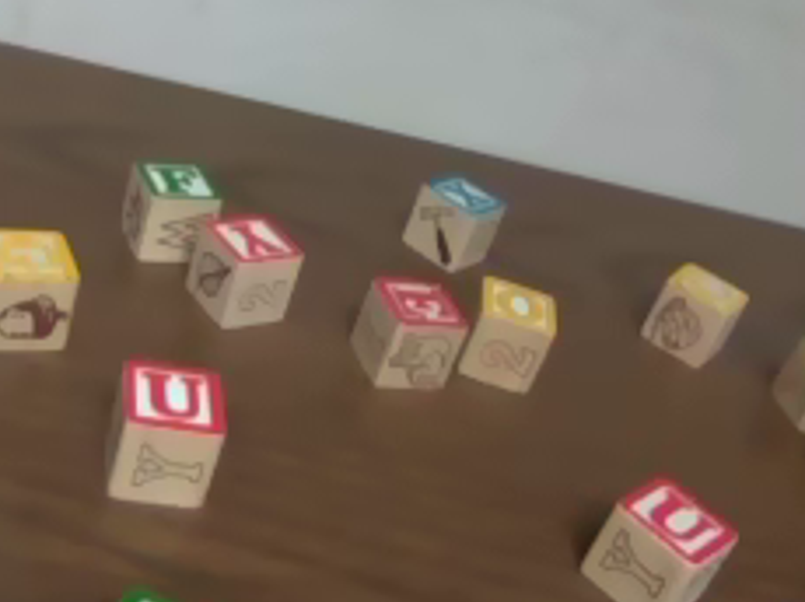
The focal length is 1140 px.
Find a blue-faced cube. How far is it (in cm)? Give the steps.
Position in the image: (456, 218)
Opposite edges: (433, 260), (472, 182)
Apparent size = sqrt((472 - 433)^2 + (260 - 182)^2) = 87 px
Actual size ≈ 3.9 cm
Depth = focal length * actual size / apparent size = 1140 * 3.9 / 87 = 51.1 cm
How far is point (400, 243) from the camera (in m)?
0.523
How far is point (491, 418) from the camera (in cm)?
42.5
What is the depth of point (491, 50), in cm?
61.1
